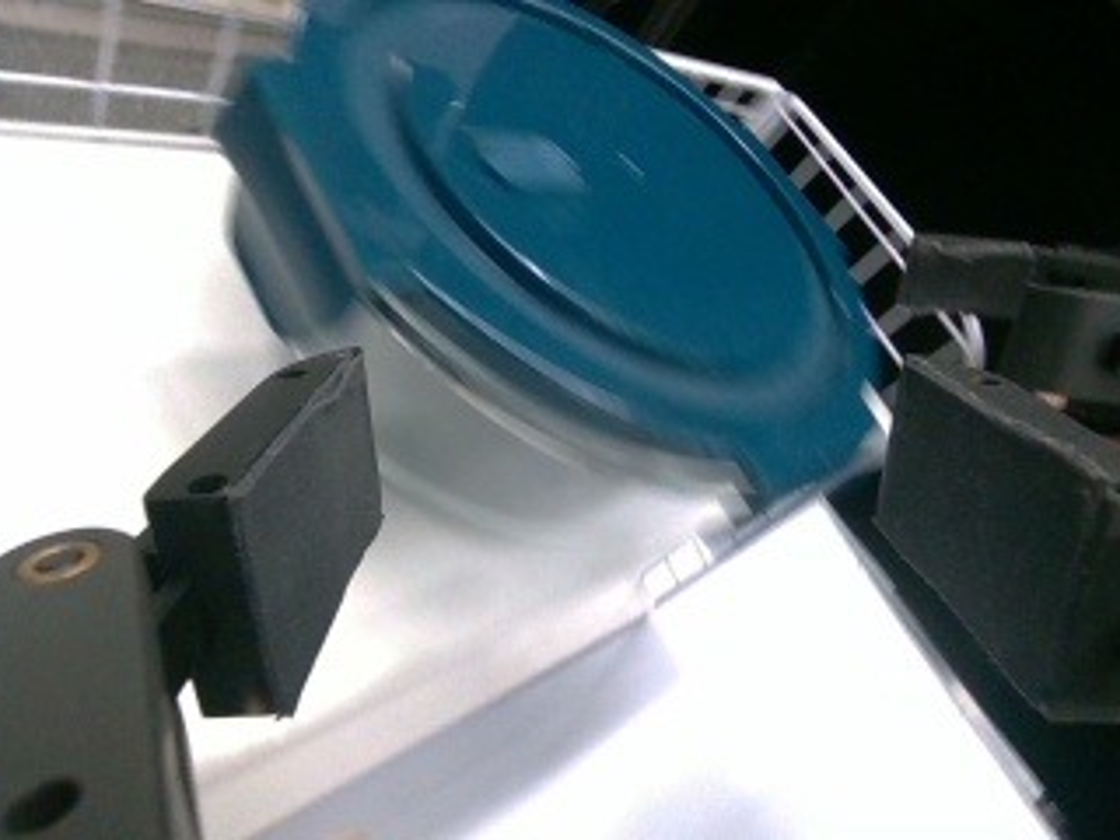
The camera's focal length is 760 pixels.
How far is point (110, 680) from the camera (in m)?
0.054
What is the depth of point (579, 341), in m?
0.128
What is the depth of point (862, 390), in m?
0.175
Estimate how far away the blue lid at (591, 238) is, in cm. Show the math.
Real span ≈ 13.5 cm
Edges: (299, 43), (867, 422)
Span in pixels = √((867 − 299)² + (422 − 43)²) = 683 px
Depth = focal length × real span ÷ span in pixels = 760 × 13.5 ÷ 683 = 15.0 cm
